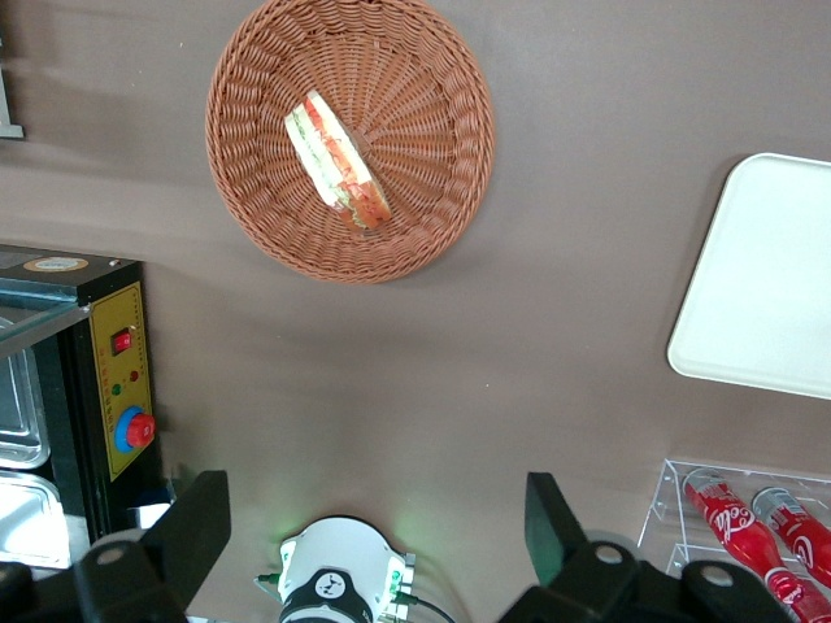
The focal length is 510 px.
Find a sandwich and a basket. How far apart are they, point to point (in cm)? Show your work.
Sandwich: pixel (347, 187), depth ~ 44.8 cm
Basket: pixel (394, 70), depth ~ 52.0 cm
Difference across the image ~ 14.6 cm
Depth difference = 52.0 - 44.8 = 7.2 cm
Straight-line distance = sqrt(difference across the image**2 + depth difference**2) = sqrt(14.6**2 + 7.2**2) = 16.3 cm
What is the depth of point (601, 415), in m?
0.651
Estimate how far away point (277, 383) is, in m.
0.667
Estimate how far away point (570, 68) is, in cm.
51.5
